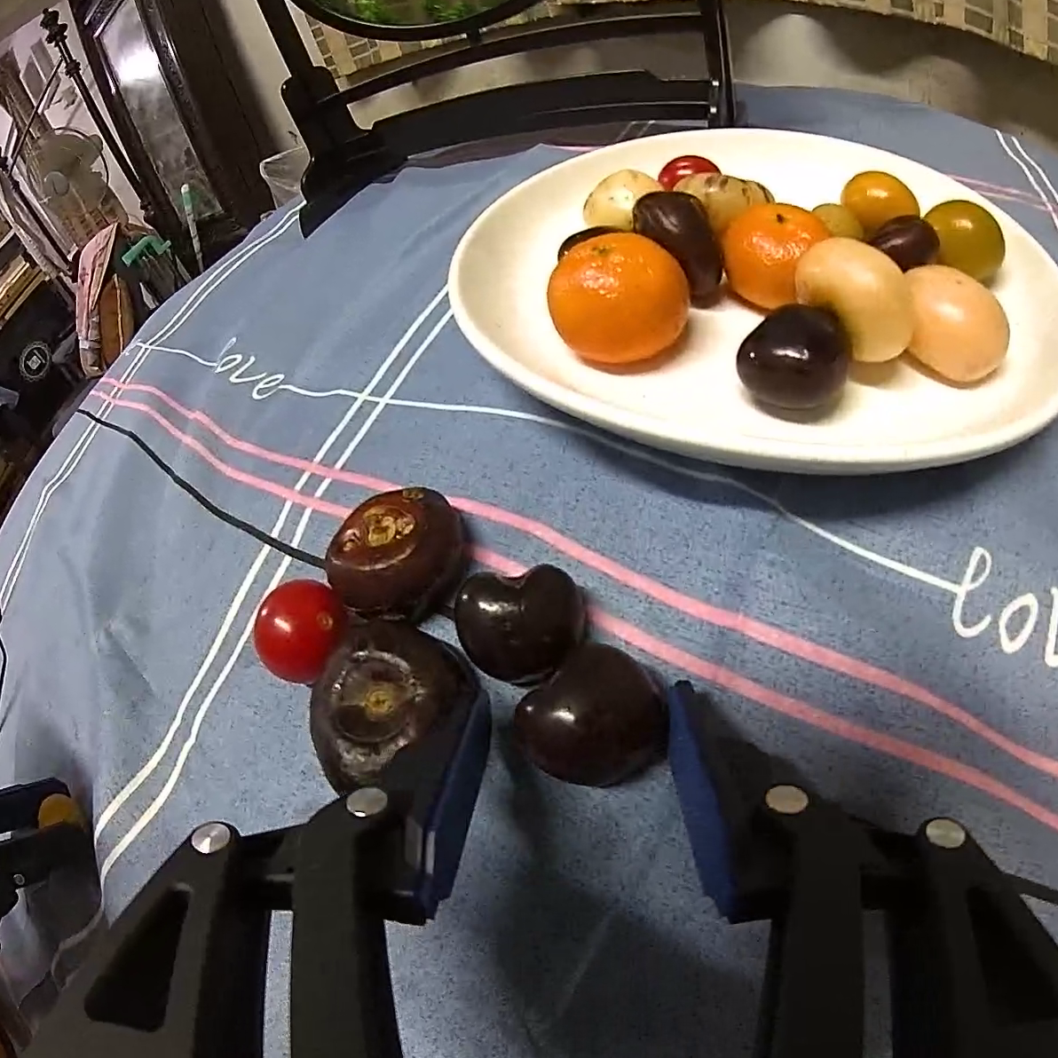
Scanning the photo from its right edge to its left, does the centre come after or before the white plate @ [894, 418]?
after
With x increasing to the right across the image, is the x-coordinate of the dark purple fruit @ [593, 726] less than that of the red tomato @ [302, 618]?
no
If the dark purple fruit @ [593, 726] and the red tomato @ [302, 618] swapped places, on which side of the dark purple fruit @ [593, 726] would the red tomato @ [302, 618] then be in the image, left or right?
right
